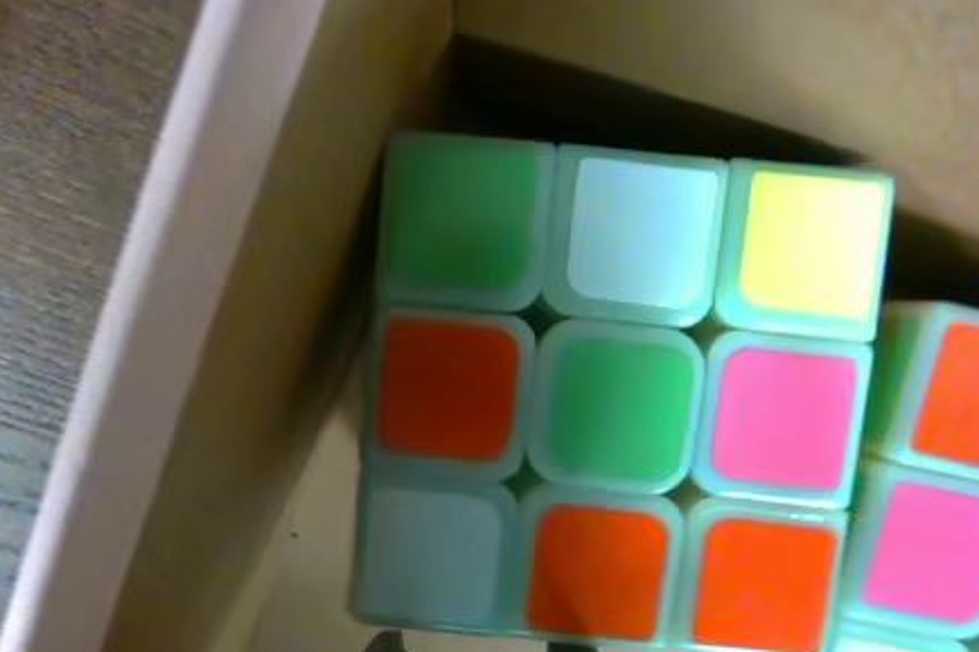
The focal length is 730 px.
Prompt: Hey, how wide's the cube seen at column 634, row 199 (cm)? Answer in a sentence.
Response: The cube seen at column 634, row 199 is roughly 1.8 centimetres across.

